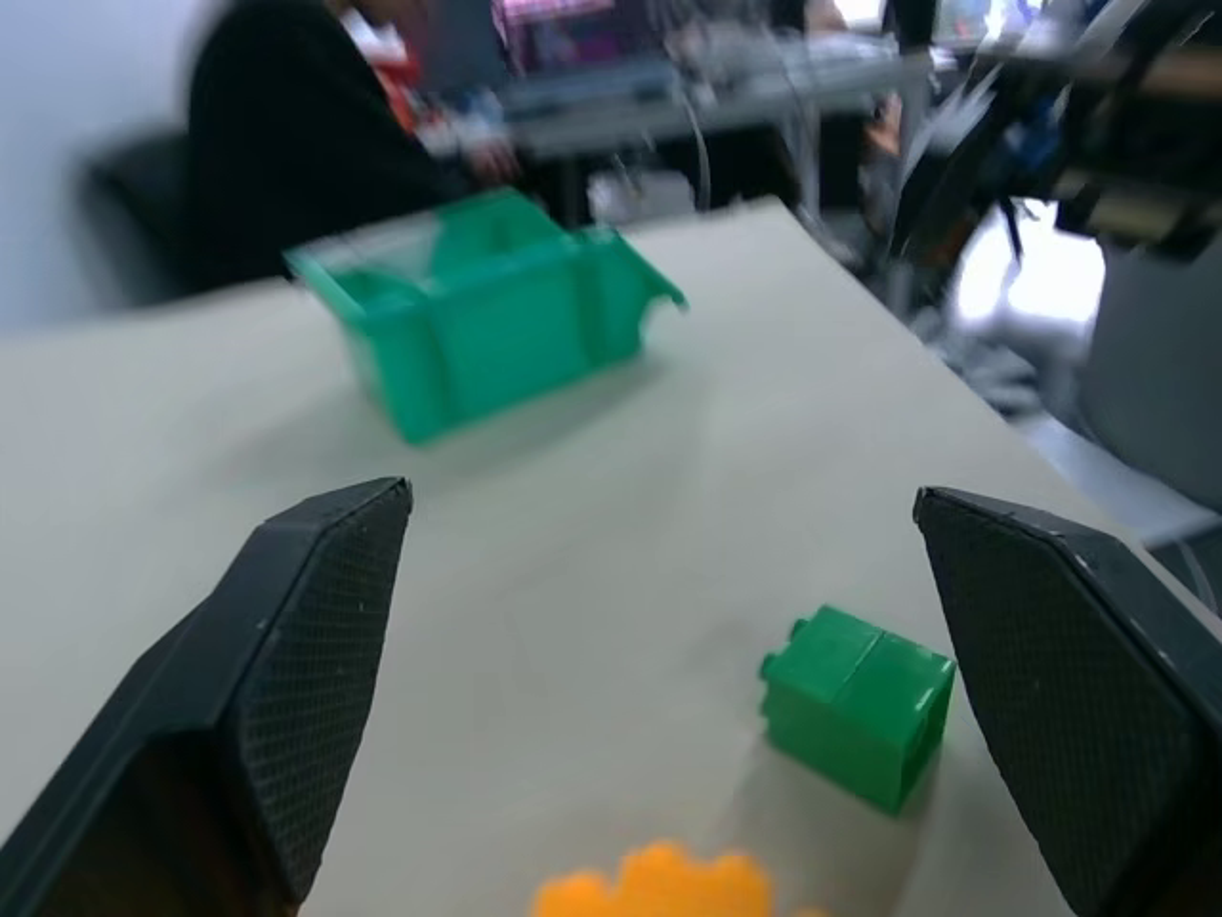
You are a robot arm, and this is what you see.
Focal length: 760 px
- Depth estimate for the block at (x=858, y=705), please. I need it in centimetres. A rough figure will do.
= 19
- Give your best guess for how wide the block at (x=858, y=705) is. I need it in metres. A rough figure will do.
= 0.05
